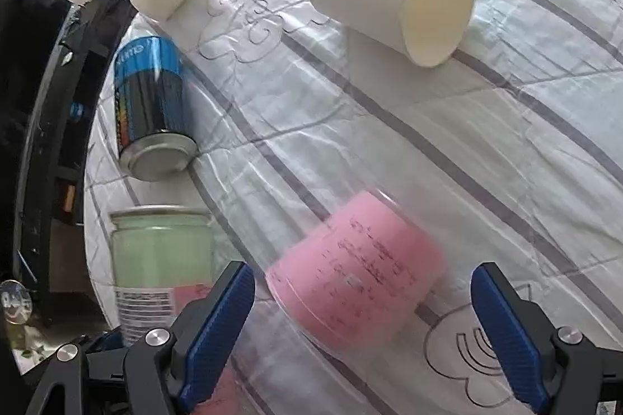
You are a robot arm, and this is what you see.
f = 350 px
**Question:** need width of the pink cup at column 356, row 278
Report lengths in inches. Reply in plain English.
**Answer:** I'd estimate 2.5 in.

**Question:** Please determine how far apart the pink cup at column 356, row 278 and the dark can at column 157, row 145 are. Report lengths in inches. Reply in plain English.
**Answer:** About 6.8 in, straight-line.

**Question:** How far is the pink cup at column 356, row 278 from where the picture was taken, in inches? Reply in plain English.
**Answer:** 5.4 in, roughly.

